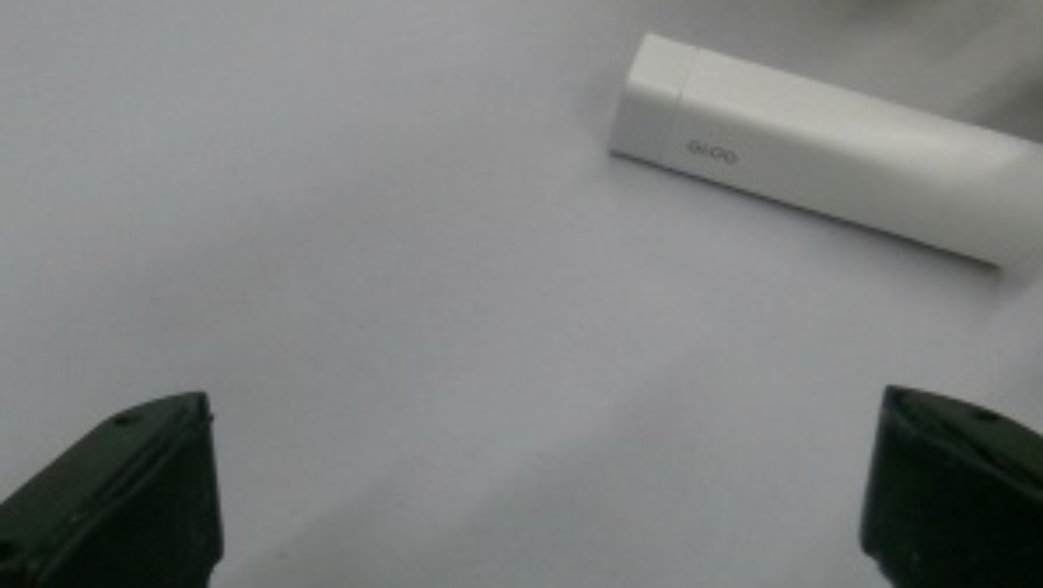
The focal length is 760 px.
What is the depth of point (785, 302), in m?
0.155
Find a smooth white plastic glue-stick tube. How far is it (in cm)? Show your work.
Location: (908, 173)
Edges: (832, 215), (864, 97)
Size in pixels = √((864 - 832)² + (215 - 97)²) = 122 px
Real size ≈ 2.4 cm
Distance from the camera = focal length · real size / size in pixels = 760 · 2.4 / 122 = 15.0 cm
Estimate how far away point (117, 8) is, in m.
0.187
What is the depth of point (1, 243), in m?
0.153
